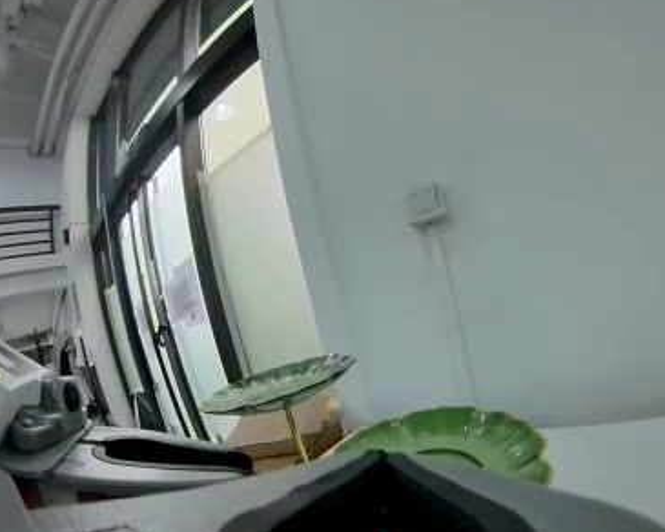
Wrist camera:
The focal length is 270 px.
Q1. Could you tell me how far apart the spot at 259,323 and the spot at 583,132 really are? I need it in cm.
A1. Just about 144.0 centimetres.

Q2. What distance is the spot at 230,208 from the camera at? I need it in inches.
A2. The camera is 59.5 inches from the spot at 230,208.

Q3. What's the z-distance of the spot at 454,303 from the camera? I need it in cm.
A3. The camera is 56.3 centimetres from the spot at 454,303.

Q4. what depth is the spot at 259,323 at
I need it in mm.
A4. It's 1399 millimetres away.

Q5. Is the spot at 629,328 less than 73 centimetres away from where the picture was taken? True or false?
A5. true

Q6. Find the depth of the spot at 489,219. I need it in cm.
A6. The spot at 489,219 sits about 52.3 centimetres away.

